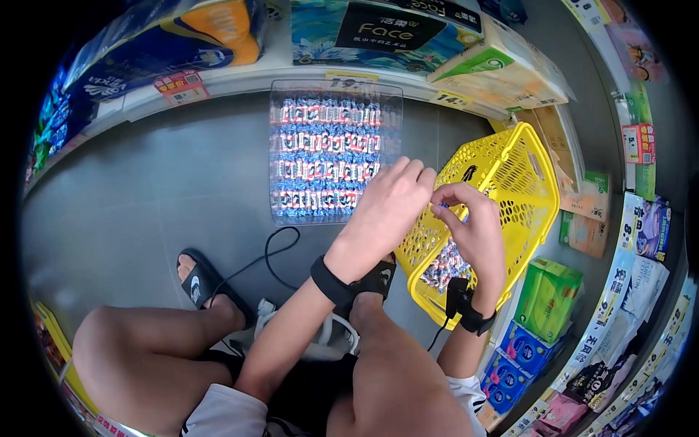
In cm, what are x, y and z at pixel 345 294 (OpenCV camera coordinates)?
(-1.9, 7.6, 24.7)

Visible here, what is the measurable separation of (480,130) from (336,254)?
614 mm

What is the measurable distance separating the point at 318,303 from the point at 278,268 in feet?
1.087

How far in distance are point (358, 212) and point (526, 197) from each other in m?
0.580

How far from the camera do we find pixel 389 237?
0.254 meters

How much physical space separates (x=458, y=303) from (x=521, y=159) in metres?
0.428

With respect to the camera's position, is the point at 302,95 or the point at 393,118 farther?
the point at 393,118

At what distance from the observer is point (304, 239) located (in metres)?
0.538

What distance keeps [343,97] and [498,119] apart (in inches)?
16.31

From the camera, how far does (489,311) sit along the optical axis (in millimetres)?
261

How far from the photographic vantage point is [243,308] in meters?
0.543

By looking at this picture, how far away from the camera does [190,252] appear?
1.531 ft

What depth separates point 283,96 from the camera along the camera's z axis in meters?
0.407

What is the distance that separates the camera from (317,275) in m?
0.253

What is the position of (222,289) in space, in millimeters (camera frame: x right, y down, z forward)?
(-364, 164, 489)

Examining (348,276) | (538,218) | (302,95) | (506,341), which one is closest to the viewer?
(348,276)

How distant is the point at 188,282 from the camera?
0.440 metres

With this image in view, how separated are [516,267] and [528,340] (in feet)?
1.347

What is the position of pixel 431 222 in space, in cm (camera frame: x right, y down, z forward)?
(14.9, -1.0, 46.8)

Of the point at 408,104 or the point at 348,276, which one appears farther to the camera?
the point at 408,104

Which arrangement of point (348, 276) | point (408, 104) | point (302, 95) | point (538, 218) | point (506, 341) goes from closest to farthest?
point (348, 276)
point (302, 95)
point (538, 218)
point (408, 104)
point (506, 341)

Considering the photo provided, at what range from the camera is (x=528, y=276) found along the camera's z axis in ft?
2.003

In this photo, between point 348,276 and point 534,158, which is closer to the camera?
point 348,276
